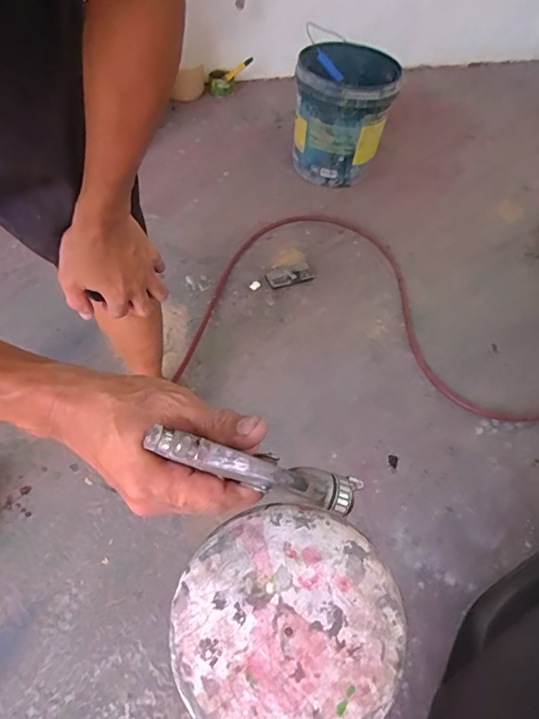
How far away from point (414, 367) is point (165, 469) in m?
1.003

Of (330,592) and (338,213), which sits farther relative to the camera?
(338,213)

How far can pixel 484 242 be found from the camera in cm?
154.9

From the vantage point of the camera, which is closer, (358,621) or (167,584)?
(358,621)

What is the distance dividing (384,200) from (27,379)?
5.281 feet

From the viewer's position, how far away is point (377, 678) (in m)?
0.152

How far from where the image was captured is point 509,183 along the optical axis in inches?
70.20

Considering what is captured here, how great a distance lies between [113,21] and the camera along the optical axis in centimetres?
36.9

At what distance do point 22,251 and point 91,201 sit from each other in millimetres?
954

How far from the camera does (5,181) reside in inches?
19.91

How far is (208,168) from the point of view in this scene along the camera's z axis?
1728 millimetres

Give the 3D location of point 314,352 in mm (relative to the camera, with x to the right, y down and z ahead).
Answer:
(113, -18, 1222)

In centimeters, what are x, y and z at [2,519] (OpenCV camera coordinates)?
(-48.5, 29.1, 86.9)

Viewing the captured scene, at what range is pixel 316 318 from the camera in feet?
4.264

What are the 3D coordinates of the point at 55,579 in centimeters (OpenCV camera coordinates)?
(-36.6, 37.6, 81.5)

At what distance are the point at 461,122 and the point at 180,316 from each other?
160.6cm

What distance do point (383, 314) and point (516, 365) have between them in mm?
353

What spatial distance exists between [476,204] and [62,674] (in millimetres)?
1773

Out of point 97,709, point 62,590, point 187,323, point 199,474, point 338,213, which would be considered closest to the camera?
point 199,474

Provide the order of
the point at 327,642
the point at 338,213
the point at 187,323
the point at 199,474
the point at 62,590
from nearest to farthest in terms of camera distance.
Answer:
the point at 327,642, the point at 199,474, the point at 62,590, the point at 187,323, the point at 338,213

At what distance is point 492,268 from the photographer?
1457 mm

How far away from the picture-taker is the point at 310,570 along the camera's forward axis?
6.33 inches

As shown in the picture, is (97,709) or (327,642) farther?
(97,709)
